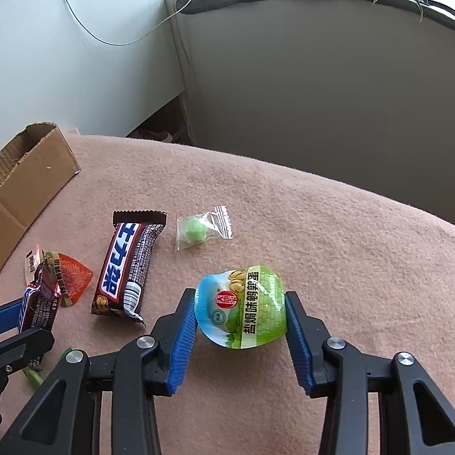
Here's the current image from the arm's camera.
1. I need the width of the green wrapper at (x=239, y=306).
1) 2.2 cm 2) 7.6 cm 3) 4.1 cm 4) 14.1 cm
3
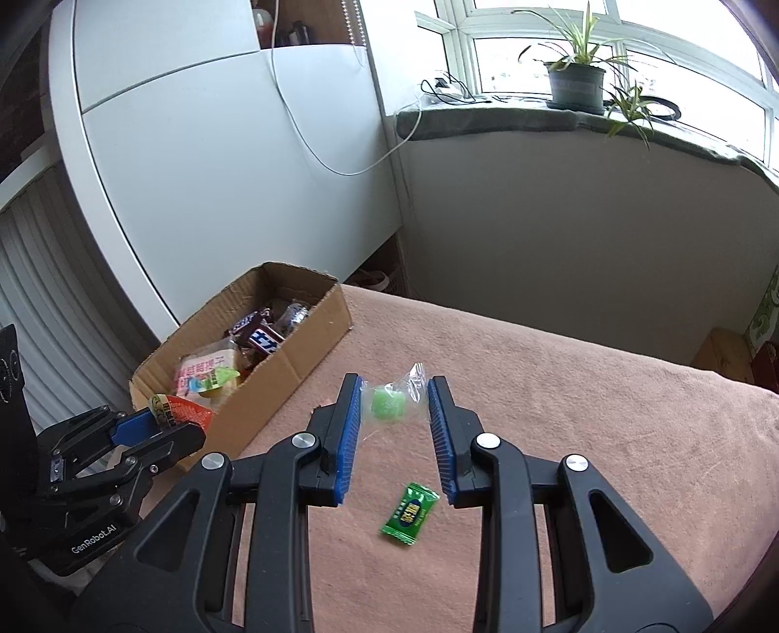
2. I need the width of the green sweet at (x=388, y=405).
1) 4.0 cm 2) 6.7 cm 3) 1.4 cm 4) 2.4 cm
3
